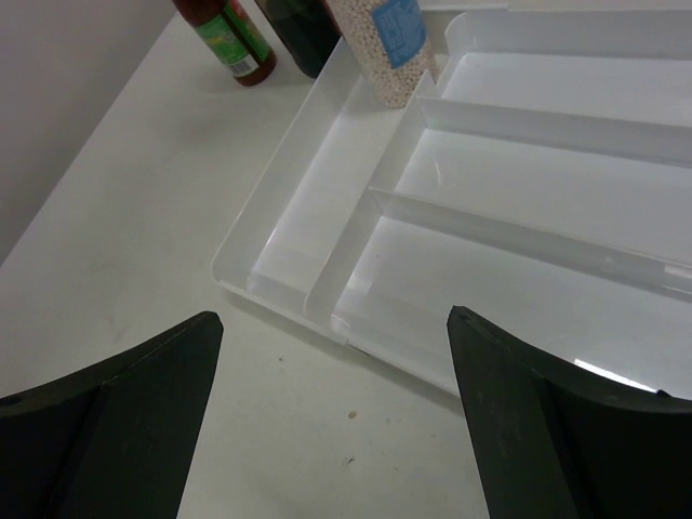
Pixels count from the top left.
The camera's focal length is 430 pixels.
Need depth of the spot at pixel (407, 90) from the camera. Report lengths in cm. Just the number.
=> 34.3
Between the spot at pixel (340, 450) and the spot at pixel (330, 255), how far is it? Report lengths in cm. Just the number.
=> 12.5
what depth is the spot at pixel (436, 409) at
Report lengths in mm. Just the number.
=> 255
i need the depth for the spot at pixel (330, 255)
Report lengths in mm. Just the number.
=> 284
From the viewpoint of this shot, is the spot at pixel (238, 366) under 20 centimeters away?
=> Nope.
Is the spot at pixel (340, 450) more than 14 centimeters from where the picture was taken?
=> Yep.
